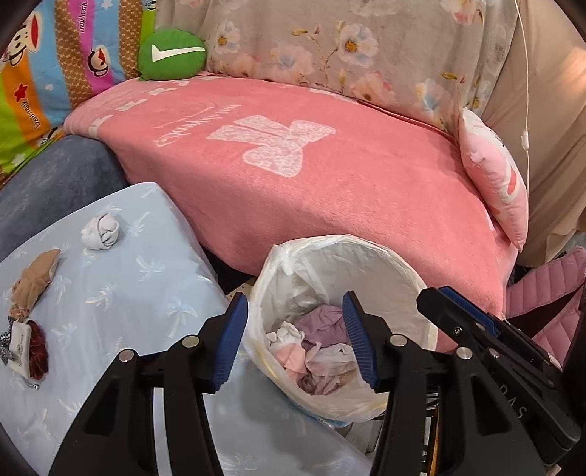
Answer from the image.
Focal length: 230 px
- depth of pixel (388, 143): 546 mm
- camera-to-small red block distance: no small red block in this image
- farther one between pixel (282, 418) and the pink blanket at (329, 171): the pink blanket at (329, 171)
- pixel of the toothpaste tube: not in the image
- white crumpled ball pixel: (101, 231)
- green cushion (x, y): (172, 54)
